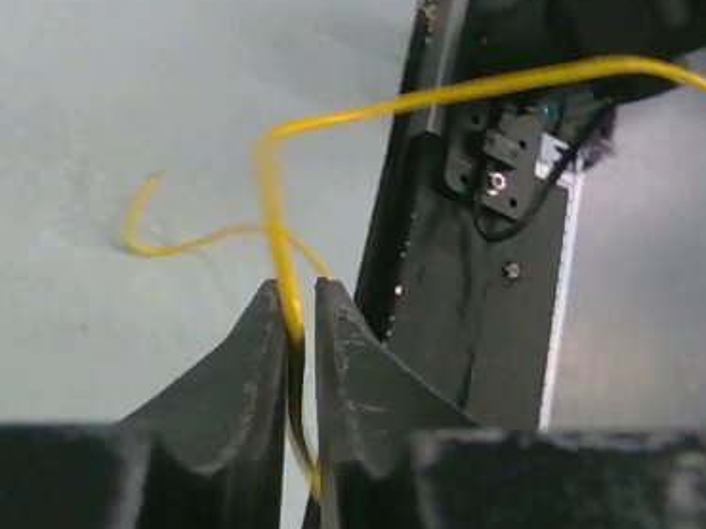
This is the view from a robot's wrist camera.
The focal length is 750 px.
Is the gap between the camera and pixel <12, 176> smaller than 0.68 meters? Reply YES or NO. YES
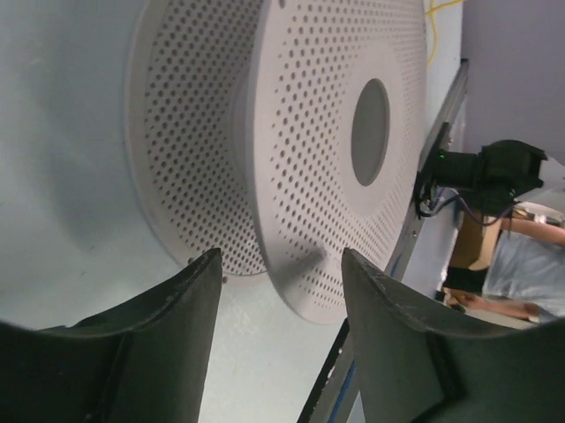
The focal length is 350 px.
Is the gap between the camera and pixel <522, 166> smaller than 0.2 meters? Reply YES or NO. NO
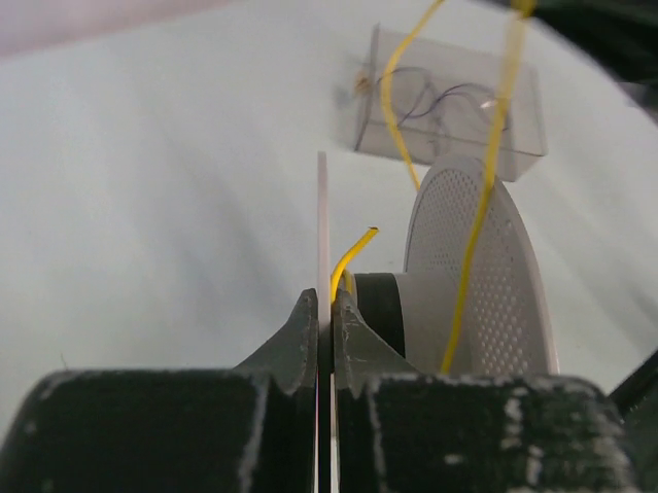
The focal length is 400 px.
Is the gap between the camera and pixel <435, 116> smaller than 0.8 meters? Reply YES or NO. YES
